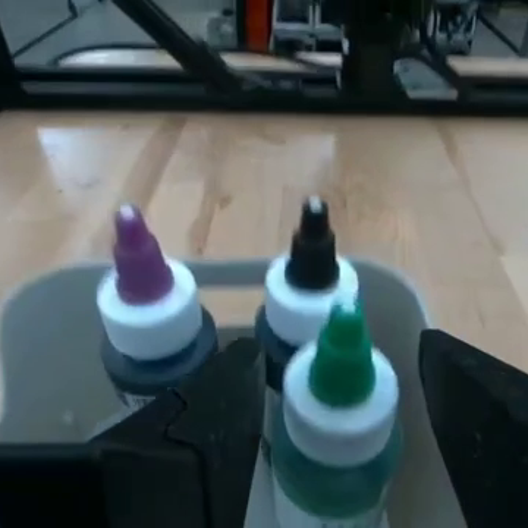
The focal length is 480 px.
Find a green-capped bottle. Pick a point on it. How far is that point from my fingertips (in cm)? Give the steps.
Where the fingertips would meet: at (344, 347), depth ≈ 10.9 cm
Green-capped bottle: at (336, 427), depth ≈ 10.4 cm
Forward = object depth - fingertip depth = 10.4 - 10.9 = -0.5 cm
Right of the fingertips ≈ -0.2 cm
Down from the fingertips ≈ 1.7 cm
Straight-line distance = sqrt(forward^2 + right^2 + down^2) = sqrt((-0.5)^2 + (-0.2)^2 + 1.7^2) = 1.8 cm
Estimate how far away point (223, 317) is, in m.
0.258
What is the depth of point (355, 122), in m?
0.447
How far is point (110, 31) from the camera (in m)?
3.117
